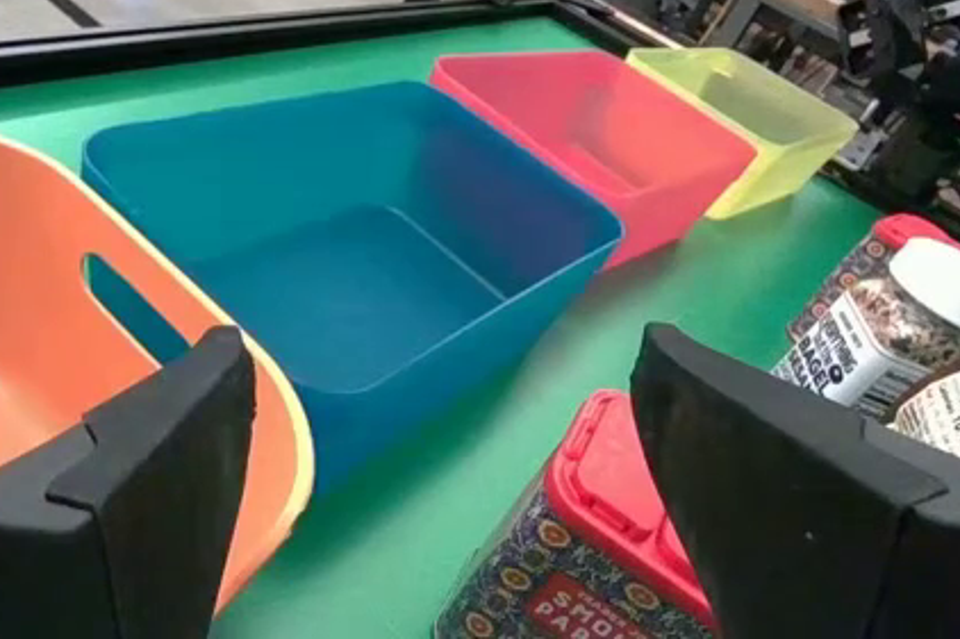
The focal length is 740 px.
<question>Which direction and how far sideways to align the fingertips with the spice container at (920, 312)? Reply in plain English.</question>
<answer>To line the gripper up with the spice container at (920, 312), it needs to move 20.5 centimeters to the right.</answer>
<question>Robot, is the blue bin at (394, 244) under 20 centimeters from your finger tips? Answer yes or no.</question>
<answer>no</answer>
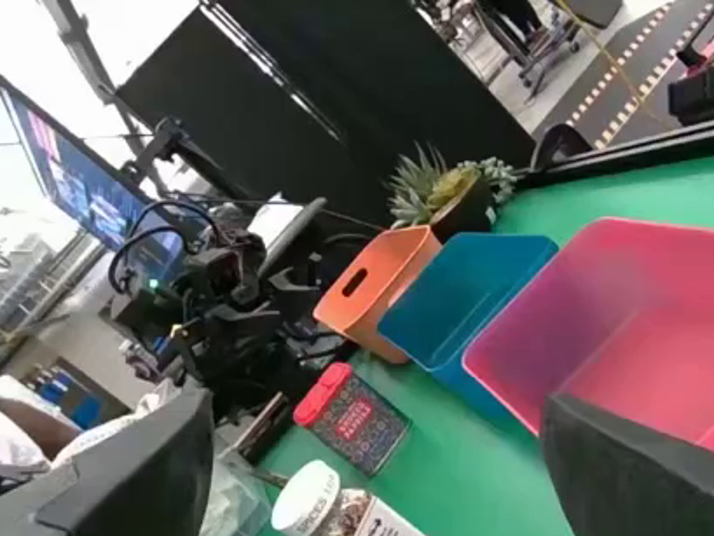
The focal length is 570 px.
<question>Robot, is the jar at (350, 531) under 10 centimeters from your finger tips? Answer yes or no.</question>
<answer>no</answer>
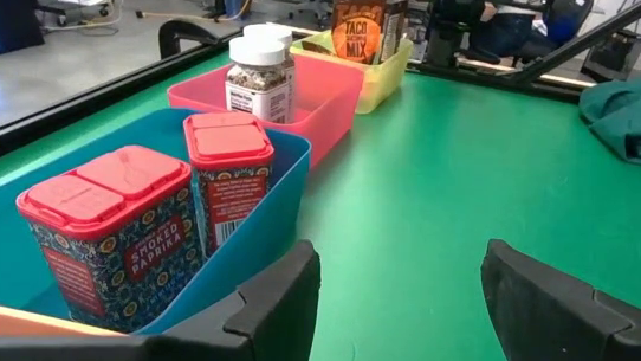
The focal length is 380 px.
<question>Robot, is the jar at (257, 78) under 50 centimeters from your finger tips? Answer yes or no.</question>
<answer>yes</answer>
